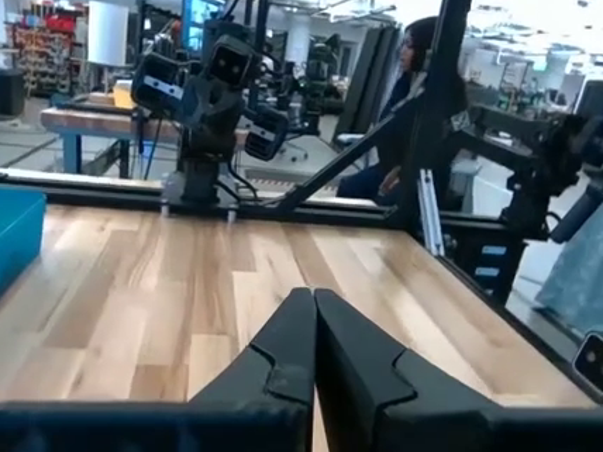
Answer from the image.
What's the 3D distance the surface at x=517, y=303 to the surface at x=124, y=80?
Somewhere around 96.6 in.
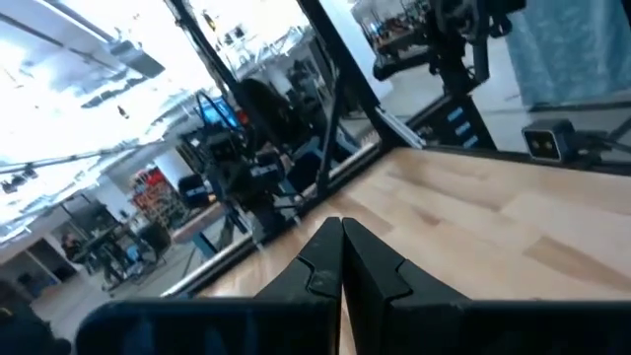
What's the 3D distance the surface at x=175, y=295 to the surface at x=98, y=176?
Somewhere around 186.3 in.
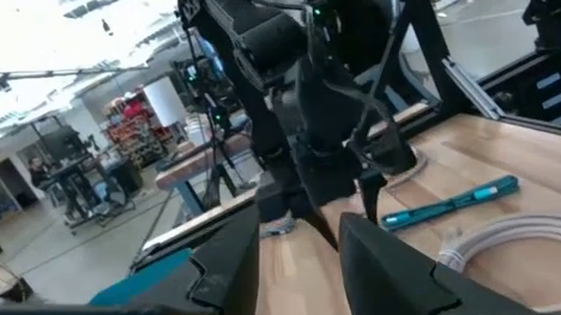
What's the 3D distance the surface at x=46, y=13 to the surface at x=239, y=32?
Somewhere around 190.7 in.
